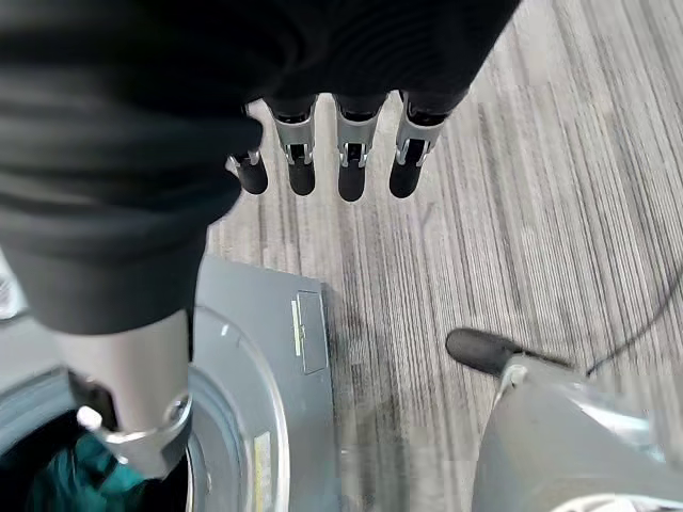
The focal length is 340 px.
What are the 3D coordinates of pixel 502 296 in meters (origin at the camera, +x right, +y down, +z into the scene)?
(0.299, 0.040, 0.572)

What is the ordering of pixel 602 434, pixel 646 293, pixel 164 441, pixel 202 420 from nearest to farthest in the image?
pixel 164 441
pixel 602 434
pixel 202 420
pixel 646 293

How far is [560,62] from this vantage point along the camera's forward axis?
0.585 m

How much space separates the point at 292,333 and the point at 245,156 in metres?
0.428

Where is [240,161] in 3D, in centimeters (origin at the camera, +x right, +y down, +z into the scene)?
(-3.5, -4.6, 13.9)

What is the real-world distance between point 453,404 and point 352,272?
0.960 ft

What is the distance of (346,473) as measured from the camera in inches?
24.95

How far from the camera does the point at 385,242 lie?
2.127 feet

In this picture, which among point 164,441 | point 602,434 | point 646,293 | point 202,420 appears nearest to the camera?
point 164,441

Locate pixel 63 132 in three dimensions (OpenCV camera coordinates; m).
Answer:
(-0.035, -0.019, 0.045)

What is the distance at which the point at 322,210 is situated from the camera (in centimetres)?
70.6

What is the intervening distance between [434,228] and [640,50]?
43.8 cm

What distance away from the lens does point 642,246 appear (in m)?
0.520

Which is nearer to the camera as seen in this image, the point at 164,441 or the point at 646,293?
the point at 164,441

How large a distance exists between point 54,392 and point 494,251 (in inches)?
23.86

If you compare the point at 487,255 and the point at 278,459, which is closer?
the point at 278,459

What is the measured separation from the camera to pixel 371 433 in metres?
0.622

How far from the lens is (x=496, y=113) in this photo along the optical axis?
1.995 ft

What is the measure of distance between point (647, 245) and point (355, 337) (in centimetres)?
48.6

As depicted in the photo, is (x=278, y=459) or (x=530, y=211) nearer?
(x=278, y=459)

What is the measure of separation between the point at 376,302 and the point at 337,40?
0.593 metres

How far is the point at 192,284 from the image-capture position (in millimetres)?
71

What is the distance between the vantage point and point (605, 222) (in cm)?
53.9
